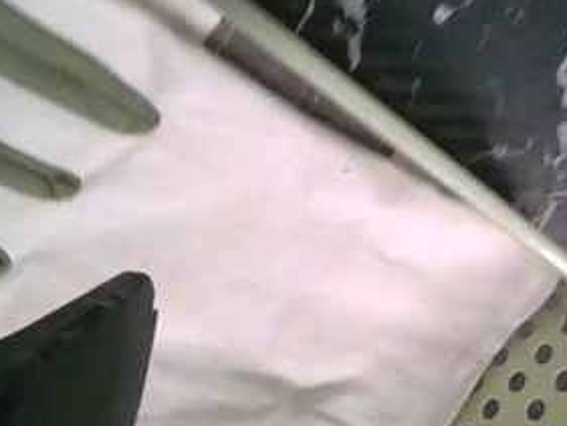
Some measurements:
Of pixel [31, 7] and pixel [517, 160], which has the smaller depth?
pixel [31, 7]
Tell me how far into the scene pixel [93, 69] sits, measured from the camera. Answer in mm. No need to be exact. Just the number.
233
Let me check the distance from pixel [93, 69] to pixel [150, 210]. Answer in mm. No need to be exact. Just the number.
51
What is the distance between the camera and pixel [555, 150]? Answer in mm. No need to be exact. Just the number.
295
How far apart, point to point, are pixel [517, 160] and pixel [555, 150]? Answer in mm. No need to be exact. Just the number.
16
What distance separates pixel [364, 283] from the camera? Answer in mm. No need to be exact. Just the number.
285
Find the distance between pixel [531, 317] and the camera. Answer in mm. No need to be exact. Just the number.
292
